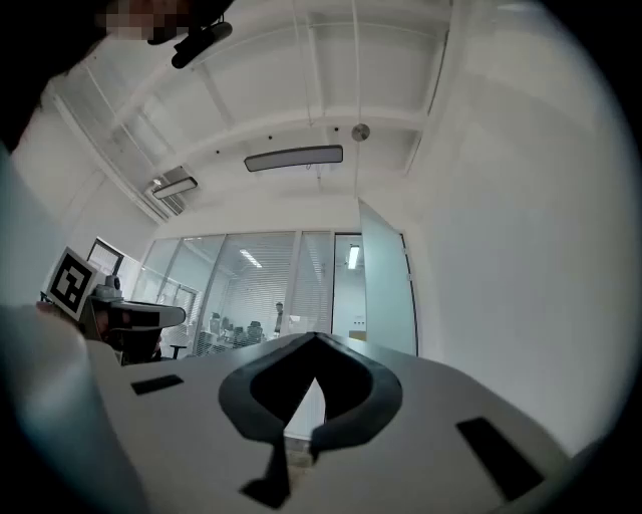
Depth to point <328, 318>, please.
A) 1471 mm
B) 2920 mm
A) 1471 mm
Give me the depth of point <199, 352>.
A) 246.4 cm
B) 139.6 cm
B) 139.6 cm
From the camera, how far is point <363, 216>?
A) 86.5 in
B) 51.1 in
B) 51.1 in
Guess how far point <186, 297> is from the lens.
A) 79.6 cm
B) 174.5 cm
B) 174.5 cm
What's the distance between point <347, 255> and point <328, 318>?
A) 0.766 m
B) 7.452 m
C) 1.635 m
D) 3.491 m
A) 0.766 m
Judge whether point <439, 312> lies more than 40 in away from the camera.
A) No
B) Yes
B) Yes
